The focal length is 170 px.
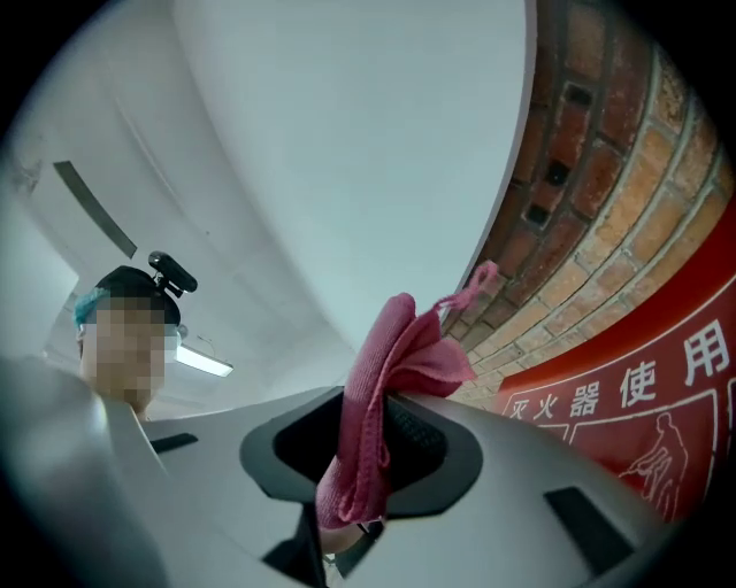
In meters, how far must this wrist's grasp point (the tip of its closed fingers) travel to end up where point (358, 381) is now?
0.015

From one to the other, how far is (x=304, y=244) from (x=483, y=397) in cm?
123.2

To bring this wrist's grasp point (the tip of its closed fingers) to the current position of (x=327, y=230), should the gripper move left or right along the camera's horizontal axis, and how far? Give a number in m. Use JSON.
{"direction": "left", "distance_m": 0.110}

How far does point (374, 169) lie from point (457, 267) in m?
0.203

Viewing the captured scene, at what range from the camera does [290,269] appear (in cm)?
192.9

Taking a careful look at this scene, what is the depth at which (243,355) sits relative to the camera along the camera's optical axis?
2218 mm

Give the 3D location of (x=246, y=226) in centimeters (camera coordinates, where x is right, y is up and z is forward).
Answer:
(-105.8, 69.6, 132.2)

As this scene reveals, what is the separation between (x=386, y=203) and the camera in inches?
10.61

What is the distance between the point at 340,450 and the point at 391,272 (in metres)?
0.370

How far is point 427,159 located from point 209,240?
1751 millimetres

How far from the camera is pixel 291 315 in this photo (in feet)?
8.026

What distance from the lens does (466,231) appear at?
0.644 feet

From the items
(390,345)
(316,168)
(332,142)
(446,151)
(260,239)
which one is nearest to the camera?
(390,345)

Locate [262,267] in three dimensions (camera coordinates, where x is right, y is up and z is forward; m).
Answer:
(-1.075, 0.391, 1.680)

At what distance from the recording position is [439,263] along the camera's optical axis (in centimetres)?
27.1

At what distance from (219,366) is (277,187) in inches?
79.02

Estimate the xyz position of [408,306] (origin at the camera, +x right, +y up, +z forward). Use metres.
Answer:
(0.029, -0.002, 0.109)

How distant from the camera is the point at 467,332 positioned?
0.545 metres

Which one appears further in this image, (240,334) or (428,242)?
(240,334)

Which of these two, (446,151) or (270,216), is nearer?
(446,151)

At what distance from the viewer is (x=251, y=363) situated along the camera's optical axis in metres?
2.442

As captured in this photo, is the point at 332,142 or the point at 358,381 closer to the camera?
the point at 358,381

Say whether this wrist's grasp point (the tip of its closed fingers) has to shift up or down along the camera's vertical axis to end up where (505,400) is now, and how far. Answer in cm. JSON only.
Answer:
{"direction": "down", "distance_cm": 6.0}

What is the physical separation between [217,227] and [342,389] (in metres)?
1.760

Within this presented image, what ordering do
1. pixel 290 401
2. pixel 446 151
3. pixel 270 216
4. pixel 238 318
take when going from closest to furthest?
pixel 290 401, pixel 446 151, pixel 270 216, pixel 238 318

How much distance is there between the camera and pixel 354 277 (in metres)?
0.619

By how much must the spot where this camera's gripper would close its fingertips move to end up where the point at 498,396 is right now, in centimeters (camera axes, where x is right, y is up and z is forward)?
(18.0, -6.7, 6.7)
